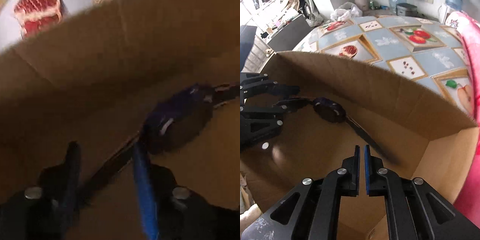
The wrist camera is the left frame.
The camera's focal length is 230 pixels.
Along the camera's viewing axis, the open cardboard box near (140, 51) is 11.2 centimetres out.
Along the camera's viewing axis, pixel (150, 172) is 9.9 centimetres out.
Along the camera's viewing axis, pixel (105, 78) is 12.4 centimetres out.
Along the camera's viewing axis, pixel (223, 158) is 16.4 centimetres out.
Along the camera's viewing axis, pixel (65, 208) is 7.6 centimetres out.
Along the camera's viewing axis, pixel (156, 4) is 8.0 centimetres out.
